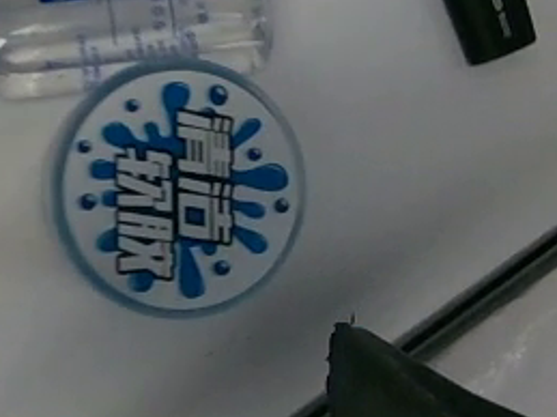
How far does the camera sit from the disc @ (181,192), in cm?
20 cm
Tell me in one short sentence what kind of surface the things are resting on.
They are on a plain, pale grey or white surface.
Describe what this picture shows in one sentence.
A round piece with blue splashes and Chinese characters lies on a pale surface beside a clear plastic container, with dark objects near the edges of the view.
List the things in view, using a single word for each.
Disc, container
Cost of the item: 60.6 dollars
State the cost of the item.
60.6 dollars
